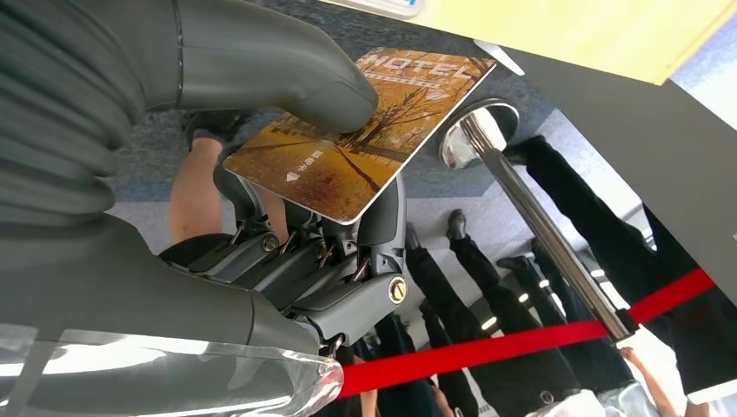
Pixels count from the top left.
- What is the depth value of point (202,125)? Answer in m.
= 1.03
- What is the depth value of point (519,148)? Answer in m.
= 1.78
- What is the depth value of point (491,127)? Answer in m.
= 1.53
